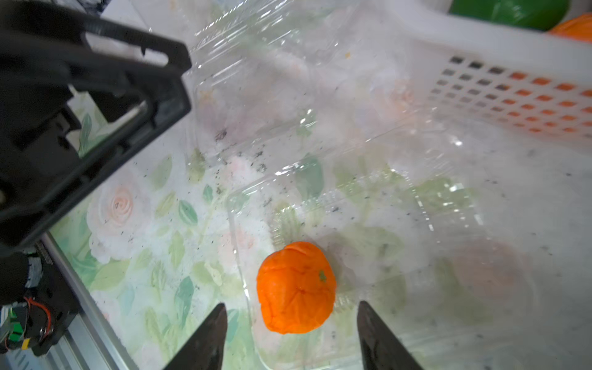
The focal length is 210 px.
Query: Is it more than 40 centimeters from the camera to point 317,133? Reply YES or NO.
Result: NO
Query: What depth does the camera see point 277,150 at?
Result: roughly 22.6 centimeters
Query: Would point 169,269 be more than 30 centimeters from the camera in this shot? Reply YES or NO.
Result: NO
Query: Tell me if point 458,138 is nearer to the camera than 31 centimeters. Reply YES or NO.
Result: YES
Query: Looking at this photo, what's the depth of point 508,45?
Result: roughly 9.3 centimeters
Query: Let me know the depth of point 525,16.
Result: roughly 13.9 centimeters
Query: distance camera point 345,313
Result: roughly 18.0 centimeters
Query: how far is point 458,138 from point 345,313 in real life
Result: roughly 17.4 centimeters
